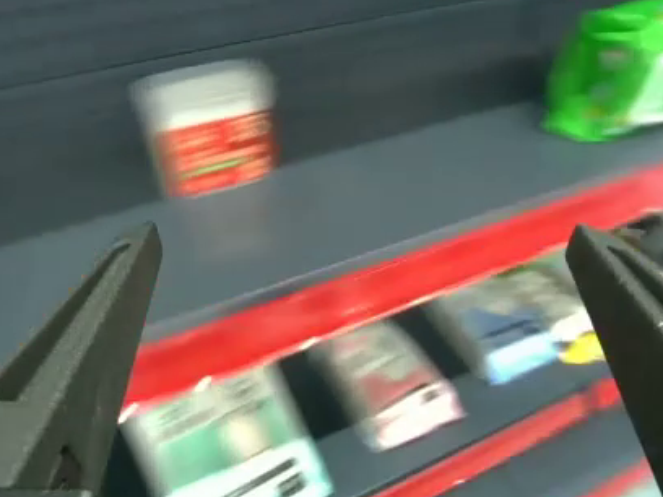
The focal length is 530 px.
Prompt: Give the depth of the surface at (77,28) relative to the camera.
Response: 52.0 centimeters

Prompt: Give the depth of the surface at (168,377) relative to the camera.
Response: 34.7 centimeters

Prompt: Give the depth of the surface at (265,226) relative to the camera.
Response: 42.0 centimeters

